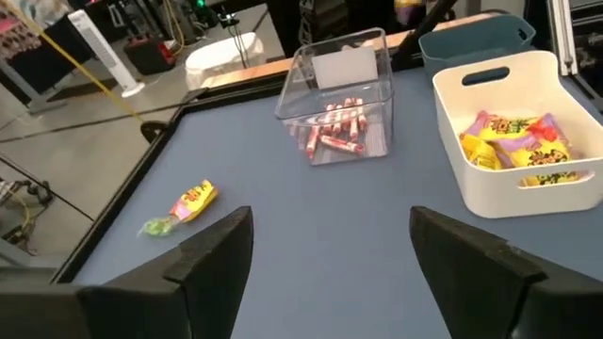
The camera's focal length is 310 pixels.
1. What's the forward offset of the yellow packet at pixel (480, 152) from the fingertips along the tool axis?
22.8 centimetres
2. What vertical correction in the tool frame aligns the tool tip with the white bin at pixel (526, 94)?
Up by 1.7 centimetres
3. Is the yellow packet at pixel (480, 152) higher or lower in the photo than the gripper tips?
Higher
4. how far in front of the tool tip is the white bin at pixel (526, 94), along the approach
30.5 centimetres
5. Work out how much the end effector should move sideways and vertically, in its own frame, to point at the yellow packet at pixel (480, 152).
Right by 18.5 centimetres; down by 3.8 centimetres
